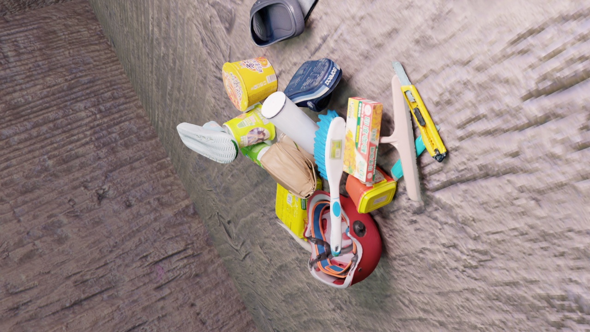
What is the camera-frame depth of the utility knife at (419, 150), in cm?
81.2
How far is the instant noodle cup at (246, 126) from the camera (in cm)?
120.5
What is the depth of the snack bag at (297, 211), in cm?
126.2
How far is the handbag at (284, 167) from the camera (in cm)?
101.2
